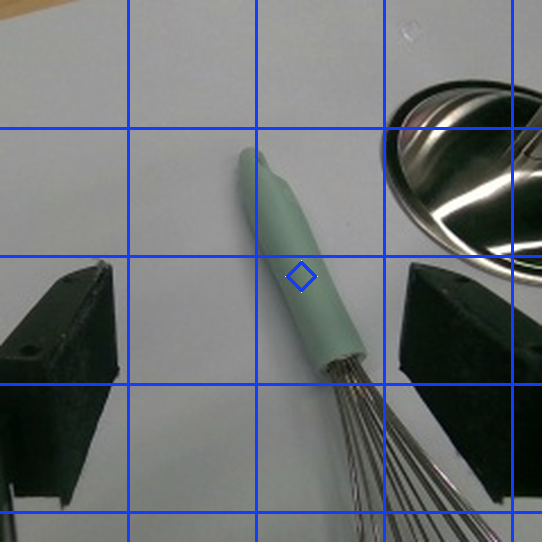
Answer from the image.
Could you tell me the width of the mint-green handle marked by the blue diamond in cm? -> 2.3 cm.
